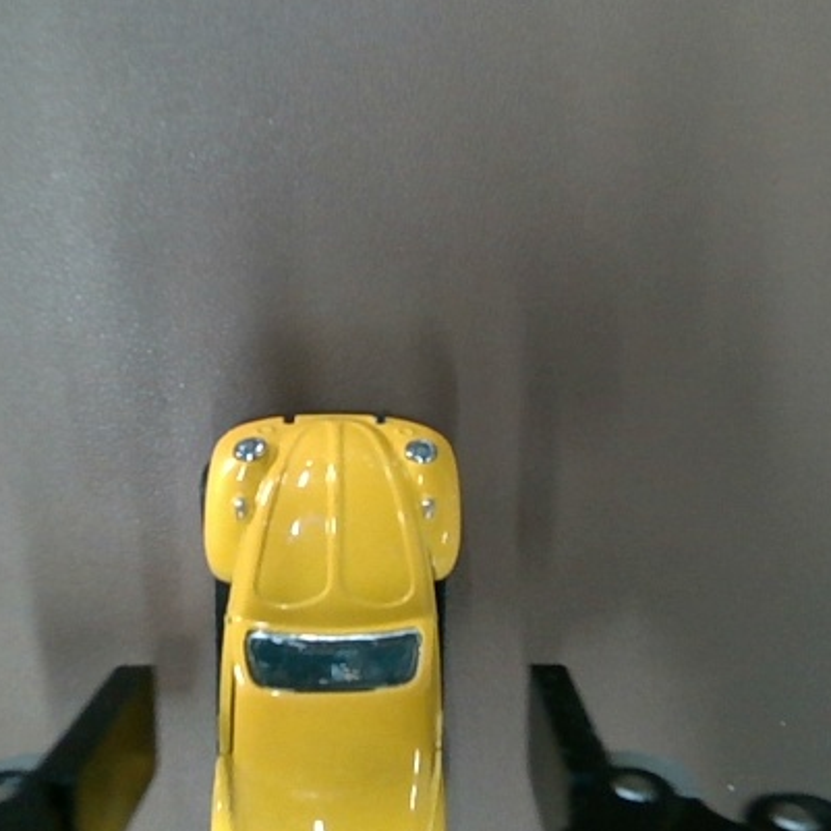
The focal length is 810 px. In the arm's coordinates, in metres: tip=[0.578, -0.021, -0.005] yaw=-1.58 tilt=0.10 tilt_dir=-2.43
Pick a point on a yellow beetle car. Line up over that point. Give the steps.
Yellow beetle car: at (328, 653)
Where the gripper would land: (341, 694)
Error right in the picture ~ -0.002 m
Error up in the picture ~ 0.025 m
Picture right, in the arm's axes = (cos(yaw), sin(yaw)) = (cos(-1.58), sin(-1.58)) = (-0.009, -1.000)
Picture up, in the arm's axes = (-sin(yaw), cos(yaw)) = (1.000, -0.009)
Move = error right * picture right + error up * picture up = -0.002 * (-0.009, -1.000) + 0.025 * (1.000, -0.009) = (0.025, 0.002) m
Goal = tip + move = (0.578, -0.021) + (0.025, 0.002) = (0.603, -0.019) m
Distance to move = sqrt(0.025**2 + 0.002**2) = 0.025 m
Lined up to begin with (within 0.02 m)? 0.025 >= 0.02, so no
